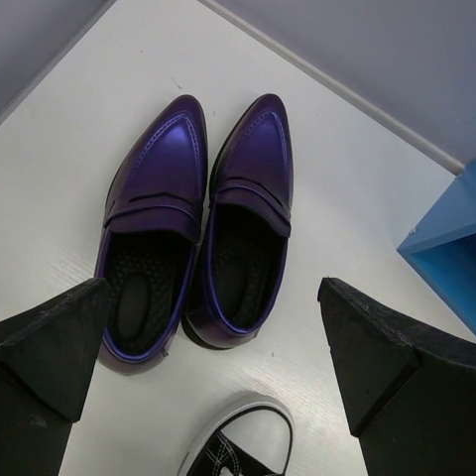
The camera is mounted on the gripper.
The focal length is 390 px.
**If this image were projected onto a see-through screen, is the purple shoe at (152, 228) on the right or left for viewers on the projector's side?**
left

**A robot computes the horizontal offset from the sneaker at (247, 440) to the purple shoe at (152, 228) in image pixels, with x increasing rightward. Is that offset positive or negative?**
negative

